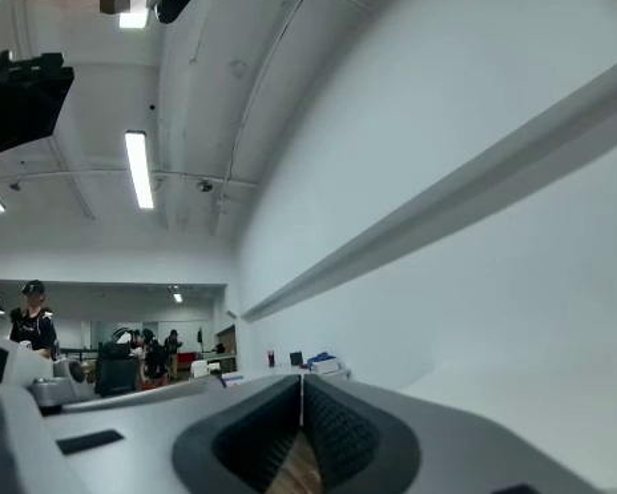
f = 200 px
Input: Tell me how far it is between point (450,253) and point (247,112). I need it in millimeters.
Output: 1990 millimeters.
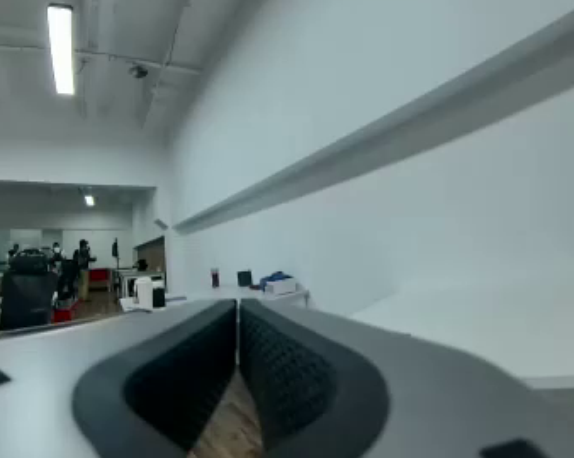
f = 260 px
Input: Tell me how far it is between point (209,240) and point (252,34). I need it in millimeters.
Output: 2082 millimeters.
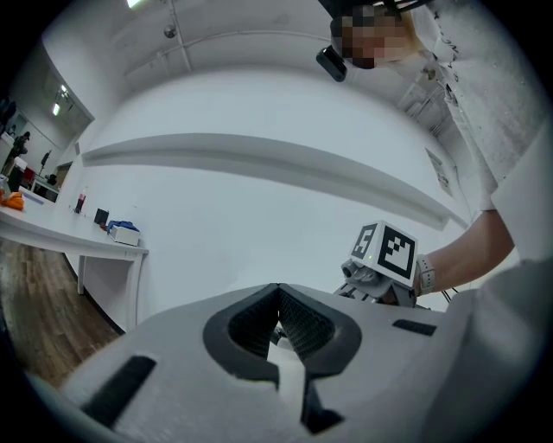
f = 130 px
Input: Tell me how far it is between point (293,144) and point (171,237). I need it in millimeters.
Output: 845 millimeters.
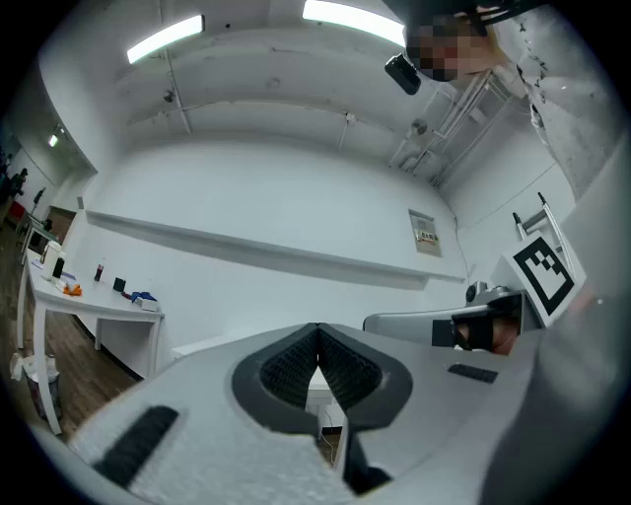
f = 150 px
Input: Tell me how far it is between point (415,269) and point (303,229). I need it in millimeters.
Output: 1094 millimeters.
